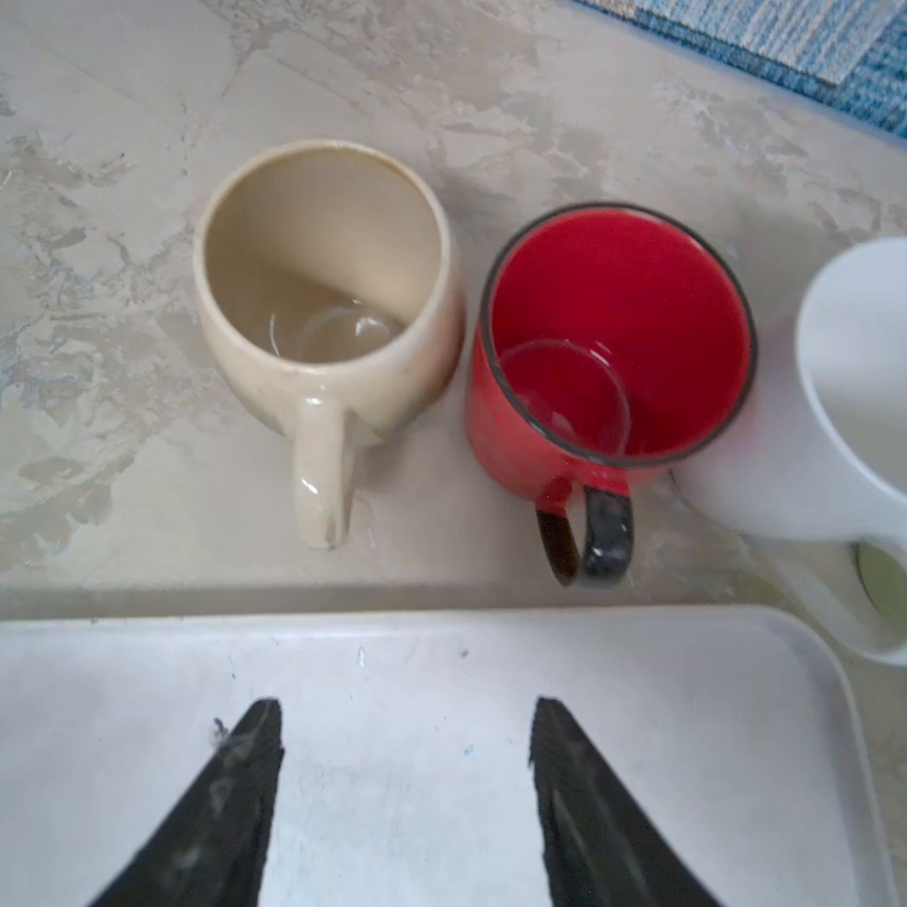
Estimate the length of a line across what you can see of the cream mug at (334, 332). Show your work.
Real size ~ 8.4 cm
Edge pixels: (229, 383), (458, 273)
Size in pixels = sqrt((458 - 229)**2 + (383 - 273)**2) = 254 px
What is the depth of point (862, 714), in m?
0.21
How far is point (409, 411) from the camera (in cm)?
18.7
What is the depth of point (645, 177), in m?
0.28
